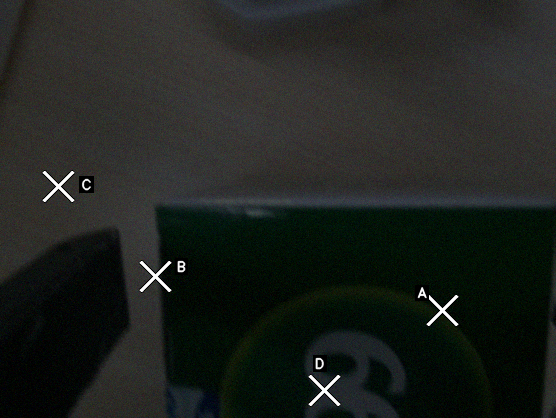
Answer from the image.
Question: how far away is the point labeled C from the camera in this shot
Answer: Roughly 17 cm.

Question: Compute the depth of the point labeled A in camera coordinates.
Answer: Roughly 8 cm.

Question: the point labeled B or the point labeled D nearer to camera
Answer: The point labeled D.

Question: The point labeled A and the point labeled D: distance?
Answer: Roughly 3 cm.

